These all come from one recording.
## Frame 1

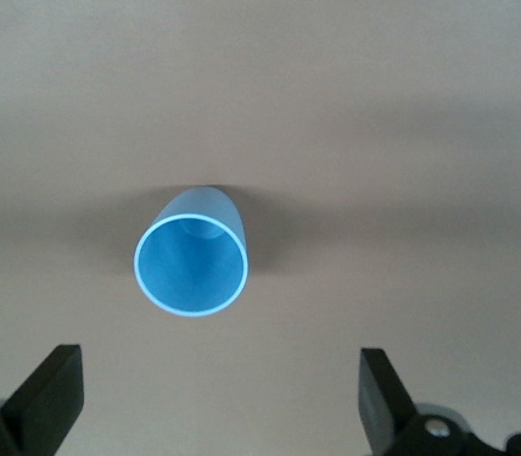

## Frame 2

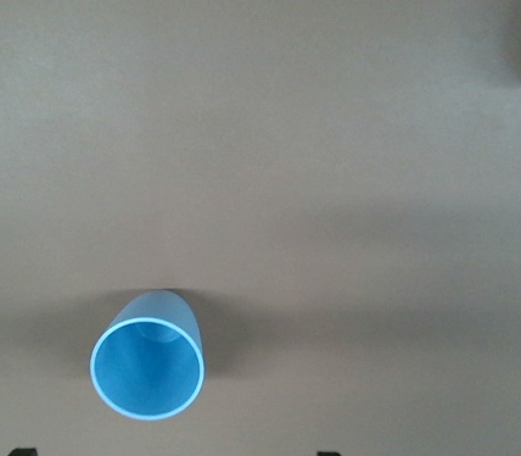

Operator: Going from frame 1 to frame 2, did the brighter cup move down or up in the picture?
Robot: down
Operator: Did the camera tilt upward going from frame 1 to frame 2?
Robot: yes
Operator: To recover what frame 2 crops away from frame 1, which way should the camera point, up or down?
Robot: down
